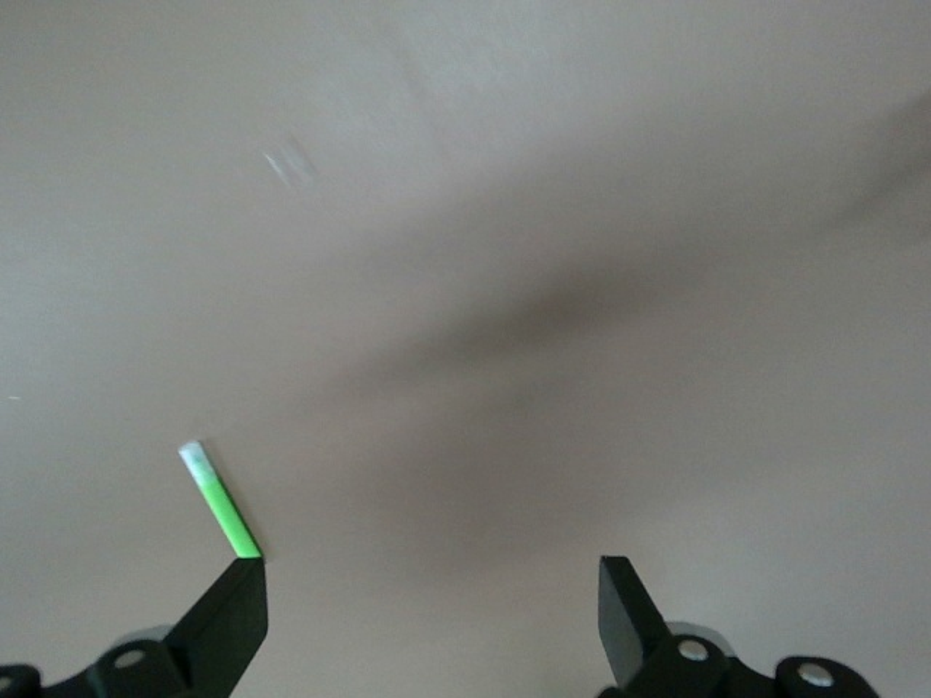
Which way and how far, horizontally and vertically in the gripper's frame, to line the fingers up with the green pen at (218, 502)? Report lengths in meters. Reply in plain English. You'd move 0.202 m to the left and 0.089 m down.
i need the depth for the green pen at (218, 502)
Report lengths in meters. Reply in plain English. About 0.473 m from the camera.
